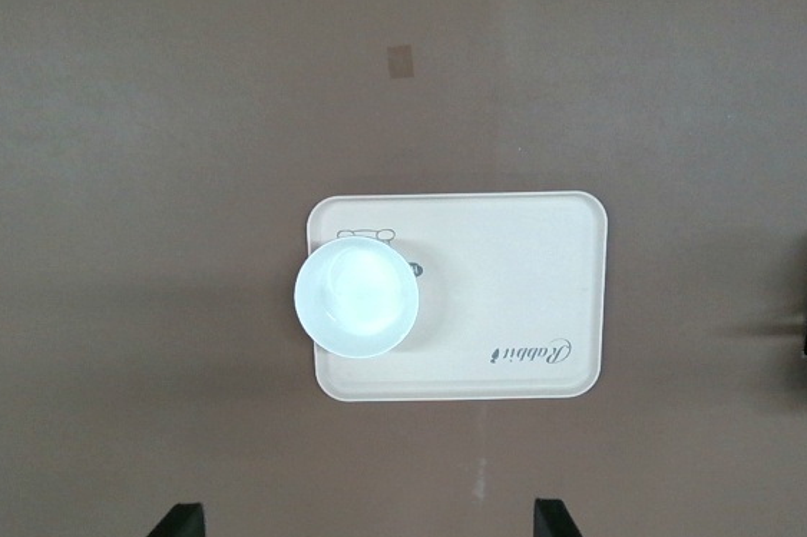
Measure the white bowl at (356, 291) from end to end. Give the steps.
Physical span ~ 11.9 cm
Edges: (294, 297), (417, 297)
Apparent span = 417 - 294 = 123 px
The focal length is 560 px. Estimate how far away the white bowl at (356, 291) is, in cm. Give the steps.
Depth = focal length * physical span / apparent span = 560 * 11.9 / 123 = 54.2 cm
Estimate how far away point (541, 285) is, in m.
0.58
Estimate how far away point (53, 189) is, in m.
0.57
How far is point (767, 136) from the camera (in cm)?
55.3
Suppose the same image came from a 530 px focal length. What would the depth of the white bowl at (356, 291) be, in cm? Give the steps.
Depth = focal length * physical span / apparent span = 530 * 11.9 / 123 = 51.3 cm
